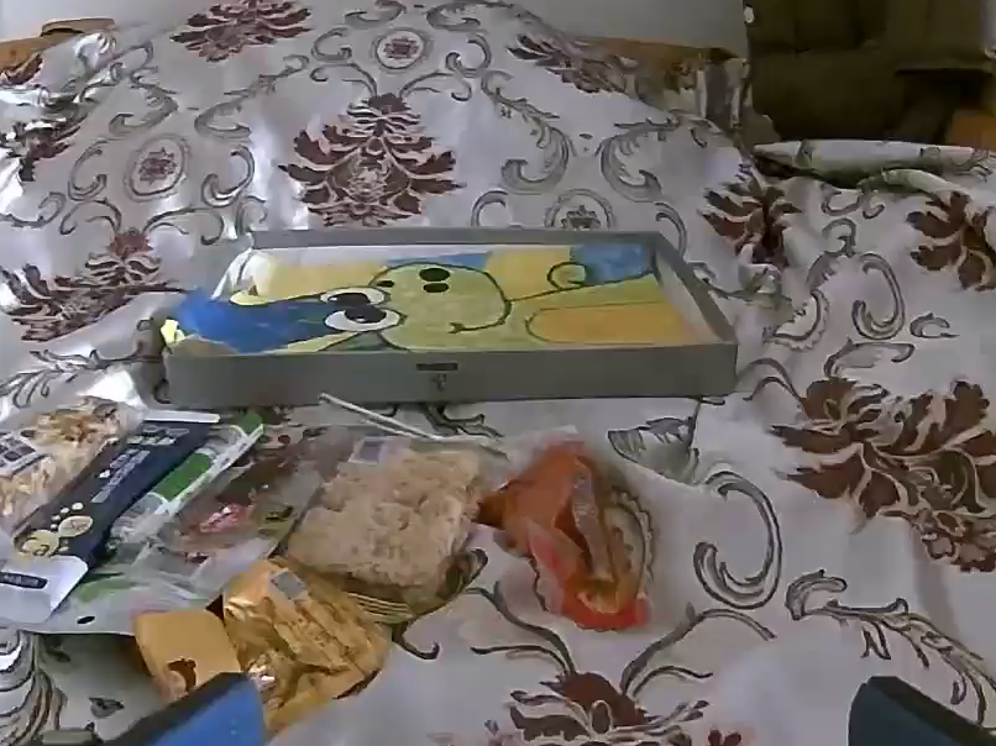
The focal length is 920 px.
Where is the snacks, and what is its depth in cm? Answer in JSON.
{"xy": [324, 531], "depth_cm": 40.0}
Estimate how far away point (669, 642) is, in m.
0.372
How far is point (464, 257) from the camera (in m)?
0.748
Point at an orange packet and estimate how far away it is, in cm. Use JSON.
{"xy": [575, 531], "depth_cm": 40.6}
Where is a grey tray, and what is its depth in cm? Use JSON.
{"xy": [447, 384], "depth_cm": 54.1}
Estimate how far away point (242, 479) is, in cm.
41.6
